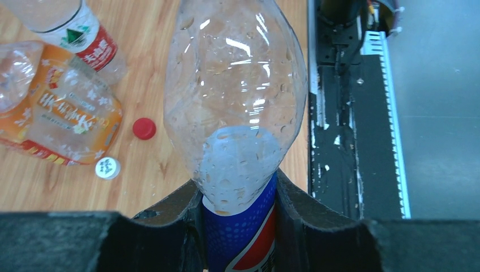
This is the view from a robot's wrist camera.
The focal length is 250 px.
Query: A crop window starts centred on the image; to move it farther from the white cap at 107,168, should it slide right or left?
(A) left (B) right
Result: (B) right
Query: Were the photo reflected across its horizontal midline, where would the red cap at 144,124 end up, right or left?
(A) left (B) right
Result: (A) left
